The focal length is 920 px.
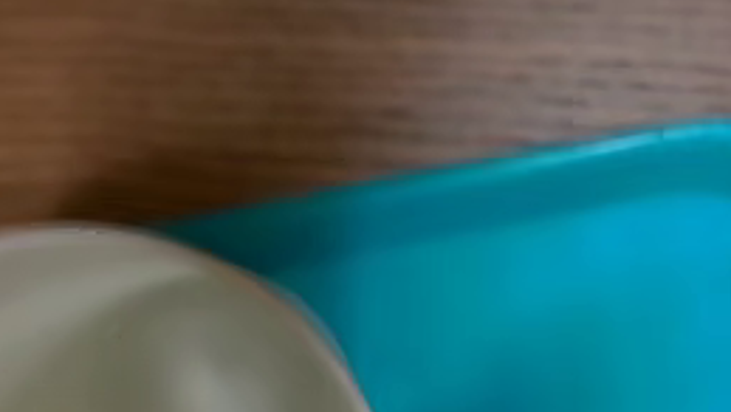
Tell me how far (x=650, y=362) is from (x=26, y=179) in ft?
0.452

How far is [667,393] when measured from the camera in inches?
7.46

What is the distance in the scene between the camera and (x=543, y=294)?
0.191 metres

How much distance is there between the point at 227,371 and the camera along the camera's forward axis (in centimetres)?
18.4

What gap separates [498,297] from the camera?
7.55 inches

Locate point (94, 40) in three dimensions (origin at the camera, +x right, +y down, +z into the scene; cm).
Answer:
(-5.6, -3.4, 19.8)

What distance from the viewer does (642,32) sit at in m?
0.193

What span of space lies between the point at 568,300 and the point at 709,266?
0.030 meters

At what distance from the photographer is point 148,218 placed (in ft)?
0.647

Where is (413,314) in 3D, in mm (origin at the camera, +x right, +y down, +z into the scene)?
(10, 23, 193)

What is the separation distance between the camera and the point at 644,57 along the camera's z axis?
7.59 inches

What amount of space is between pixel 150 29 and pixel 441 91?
0.062m

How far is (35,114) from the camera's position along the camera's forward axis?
0.199 metres

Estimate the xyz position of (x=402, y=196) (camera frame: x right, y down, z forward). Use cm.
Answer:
(0.7, -0.2, 18.0)

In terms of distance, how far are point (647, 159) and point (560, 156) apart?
1.7cm

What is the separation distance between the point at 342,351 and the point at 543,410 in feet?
0.146

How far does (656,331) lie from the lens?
190 millimetres
